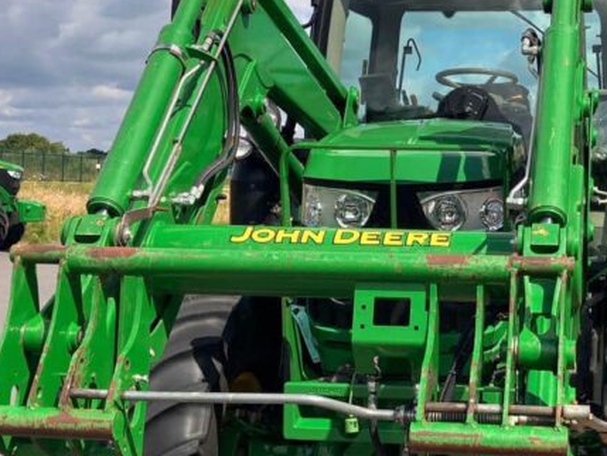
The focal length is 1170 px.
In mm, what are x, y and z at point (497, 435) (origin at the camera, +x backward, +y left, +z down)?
(-3113, -522, 559)

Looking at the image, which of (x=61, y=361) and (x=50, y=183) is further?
(x=50, y=183)

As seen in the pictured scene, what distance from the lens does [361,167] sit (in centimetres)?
476

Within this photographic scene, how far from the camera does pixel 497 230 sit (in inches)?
182

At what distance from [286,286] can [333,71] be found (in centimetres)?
208

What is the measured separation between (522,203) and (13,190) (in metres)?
20.8

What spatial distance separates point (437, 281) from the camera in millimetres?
3453

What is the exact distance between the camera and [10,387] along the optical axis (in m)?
3.58

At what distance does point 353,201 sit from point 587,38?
1.40 meters

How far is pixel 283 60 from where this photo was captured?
5.09 meters

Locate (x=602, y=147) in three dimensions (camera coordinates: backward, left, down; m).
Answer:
(-5.30, -1.38, -0.37)

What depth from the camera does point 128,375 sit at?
3.64 metres

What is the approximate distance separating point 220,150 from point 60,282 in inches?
49.9

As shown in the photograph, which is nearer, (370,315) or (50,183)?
(370,315)

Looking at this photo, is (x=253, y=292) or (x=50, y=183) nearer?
(x=253, y=292)

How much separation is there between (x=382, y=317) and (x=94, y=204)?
3.37 feet

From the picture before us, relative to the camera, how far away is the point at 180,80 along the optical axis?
14.0ft

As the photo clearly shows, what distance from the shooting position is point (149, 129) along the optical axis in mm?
4134

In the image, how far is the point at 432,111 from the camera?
222 inches

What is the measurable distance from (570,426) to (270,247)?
3.62 ft

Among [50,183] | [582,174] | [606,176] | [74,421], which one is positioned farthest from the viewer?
[50,183]

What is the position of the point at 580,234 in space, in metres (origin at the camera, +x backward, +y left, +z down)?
(-3.96, -0.96, 0.02)

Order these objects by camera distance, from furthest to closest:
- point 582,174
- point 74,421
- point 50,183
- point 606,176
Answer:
point 50,183 > point 606,176 > point 582,174 > point 74,421
